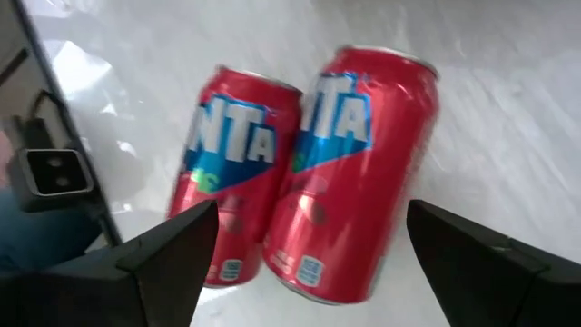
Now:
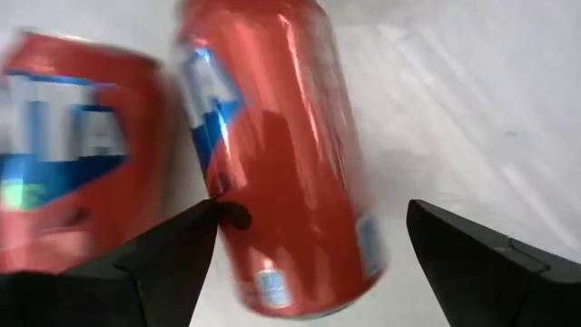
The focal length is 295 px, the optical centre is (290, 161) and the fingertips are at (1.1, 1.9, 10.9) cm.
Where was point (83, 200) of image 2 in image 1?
[242, 192]
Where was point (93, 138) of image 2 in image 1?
[257, 148]
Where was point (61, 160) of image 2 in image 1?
[235, 160]
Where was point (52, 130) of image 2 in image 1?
[233, 138]
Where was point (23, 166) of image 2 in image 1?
[206, 161]
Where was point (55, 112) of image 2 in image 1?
[238, 126]
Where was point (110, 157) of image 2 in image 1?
[264, 163]
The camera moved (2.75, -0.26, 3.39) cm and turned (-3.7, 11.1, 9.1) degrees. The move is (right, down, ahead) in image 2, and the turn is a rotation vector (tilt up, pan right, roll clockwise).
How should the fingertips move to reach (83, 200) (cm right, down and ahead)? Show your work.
Match in image 1: (242, 192)
Lens distortion: small
Without the rotation = (242, 192) rotated by (3.7, -11.1, -9.1) degrees = (186, 186)
Shift in x = 186 − 83 = 103 px
Pixels from centre = 186 − 290 = -104 px
Depth = (focal length × move right − pixels from centre × move ahead) ÷ shift = (295 × 2.75 − (-104) × 3.39) ÷ 103 = (811.25 − (-352.56)) ÷ 103 = 1163.81 ÷ 103 = 11.3 cm
Right of the camera = (x − centre x) × depth ÷ focal length = (83 − 290) × 11.3 ÷ 295 = -7.9 cm
Down from the camera = (y − centre y) × depth ÷ focal length = (200 − 161) × 11.3 ÷ 295 = 1.5 cm
Offset = (right, down, depth) − fingertips = (-7.9, 1.5, 11.3) − (1.1, 1.9, 10.9) = (-9.0, -0.4, 0.4) cm
Between the fingers? no
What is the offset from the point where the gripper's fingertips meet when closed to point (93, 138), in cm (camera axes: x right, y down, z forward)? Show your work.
Match in image 1: (257, 148)
Lens distortion: small
Without the rotation = (257, 148) rotated by (3.7, -11.1, -9.1) degrees = (194, 138)
Shift in x = 194 − 93 = 101 px
Pixels from centre = 194 − 290 = -96 px
Depth = (focal length × move right − pixels from centre × move ahead) ÷ shift = (295 × 2.75 − (-96) × 3.39) ÷ 101 = (811.25 − (-325.44)) ÷ 101 = 1136.69 ÷ 101 = 11.3 cm
Right of the camera ≈ -7.7 cm
Down from the camera ≈ -0.9 cm
Offset = (right, down, depth) − fingertips = (-7.7, -0.9, 11.3) − (1.1, 1.9, 10.9) = (-8.8, -2.8, 0.4) cm
Between the fingers? no
